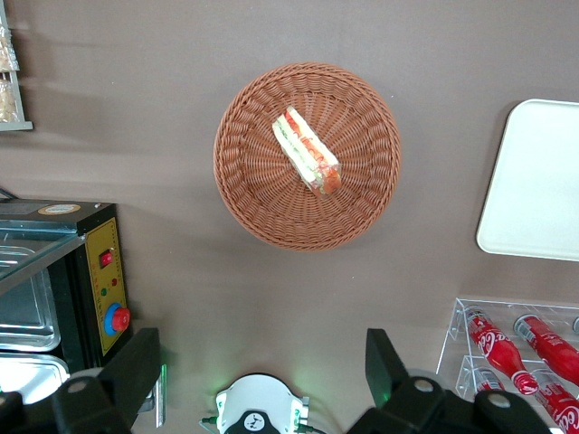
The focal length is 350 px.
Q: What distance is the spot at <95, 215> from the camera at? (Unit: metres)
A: The spot at <95, 215> has a depth from the camera of 0.577 m.
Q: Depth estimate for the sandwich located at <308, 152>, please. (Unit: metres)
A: The sandwich located at <308, 152> appears at a camera distance of 0.494 m.
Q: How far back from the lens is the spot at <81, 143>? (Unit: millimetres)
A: Seen from the camera, the spot at <81, 143> lies at a depth of 608 mm.
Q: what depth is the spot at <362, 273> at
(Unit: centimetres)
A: The spot at <362, 273> lies at roughly 66.6 cm from the camera.
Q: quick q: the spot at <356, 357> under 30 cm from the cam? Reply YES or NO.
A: NO
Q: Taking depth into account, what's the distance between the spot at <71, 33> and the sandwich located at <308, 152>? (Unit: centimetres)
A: The actual distance between the spot at <71, 33> and the sandwich located at <308, 152> is close to 42.5 cm.
